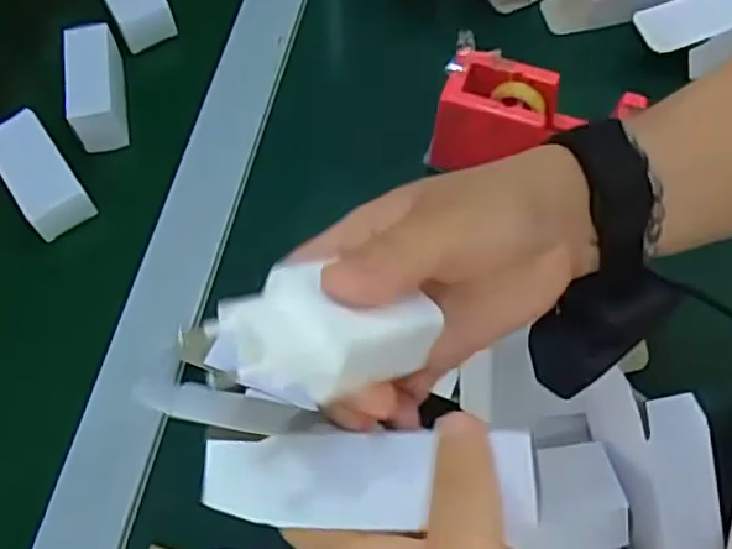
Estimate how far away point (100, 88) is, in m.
0.555
